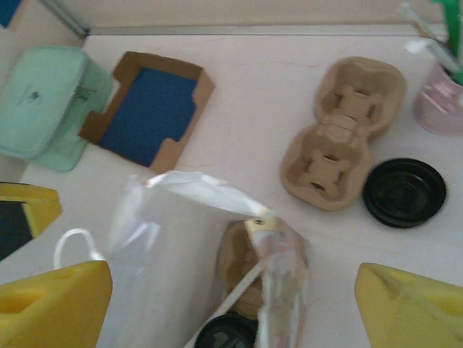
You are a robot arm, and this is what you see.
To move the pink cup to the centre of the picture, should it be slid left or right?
left
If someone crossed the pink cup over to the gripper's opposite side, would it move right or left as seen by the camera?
left
